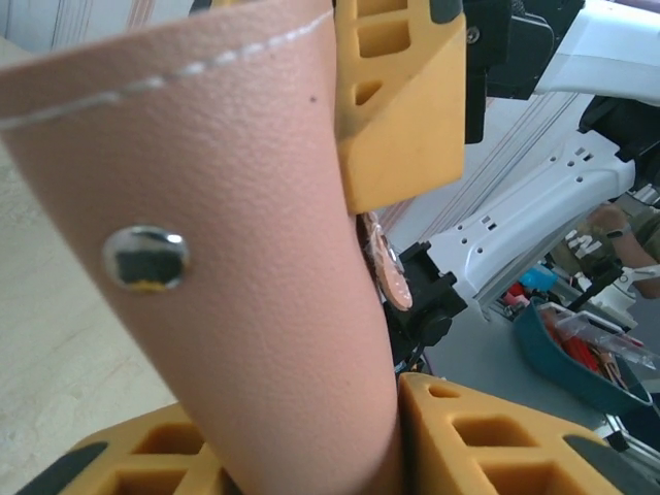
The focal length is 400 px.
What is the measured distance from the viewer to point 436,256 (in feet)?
1.37

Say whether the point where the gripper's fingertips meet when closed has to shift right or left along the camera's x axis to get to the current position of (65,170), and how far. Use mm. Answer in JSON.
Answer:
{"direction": "left", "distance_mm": 22}

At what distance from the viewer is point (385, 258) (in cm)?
8.0

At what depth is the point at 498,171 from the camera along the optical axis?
2.260 ft

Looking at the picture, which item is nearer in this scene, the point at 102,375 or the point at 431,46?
the point at 431,46

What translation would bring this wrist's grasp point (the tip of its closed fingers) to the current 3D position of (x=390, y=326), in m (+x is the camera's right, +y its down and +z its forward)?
(0.070, 0.055, 0.350)

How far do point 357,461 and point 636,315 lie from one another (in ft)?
4.70

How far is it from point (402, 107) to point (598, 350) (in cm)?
81.4

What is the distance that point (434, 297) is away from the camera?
0.40m

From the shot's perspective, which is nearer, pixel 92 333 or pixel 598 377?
pixel 92 333

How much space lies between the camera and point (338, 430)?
0.05 metres

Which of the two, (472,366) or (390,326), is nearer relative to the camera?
(390,326)

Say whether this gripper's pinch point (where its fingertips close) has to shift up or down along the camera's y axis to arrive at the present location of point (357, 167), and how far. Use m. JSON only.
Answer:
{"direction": "up", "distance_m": 0.048}

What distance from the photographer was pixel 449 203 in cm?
72.8

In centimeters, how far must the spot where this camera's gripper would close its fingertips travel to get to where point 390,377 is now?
3.4

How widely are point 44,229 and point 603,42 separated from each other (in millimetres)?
484

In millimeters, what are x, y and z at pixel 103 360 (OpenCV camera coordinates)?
(-178, 93, 320)

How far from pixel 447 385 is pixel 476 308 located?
73.8 centimetres

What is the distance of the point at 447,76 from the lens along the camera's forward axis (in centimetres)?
7.5

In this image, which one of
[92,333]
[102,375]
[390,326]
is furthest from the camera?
[390,326]

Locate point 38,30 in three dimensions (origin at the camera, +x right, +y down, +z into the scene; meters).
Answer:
(-0.473, -0.353, 0.656)

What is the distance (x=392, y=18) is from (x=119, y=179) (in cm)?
7.0

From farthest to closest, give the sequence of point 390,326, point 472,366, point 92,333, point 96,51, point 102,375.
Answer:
point 472,366
point 390,326
point 92,333
point 102,375
point 96,51

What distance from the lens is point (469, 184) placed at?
706 mm

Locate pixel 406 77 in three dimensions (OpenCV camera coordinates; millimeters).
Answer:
(14, -30, 71)

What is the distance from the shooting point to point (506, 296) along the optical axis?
864 mm

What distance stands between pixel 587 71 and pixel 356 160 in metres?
0.29
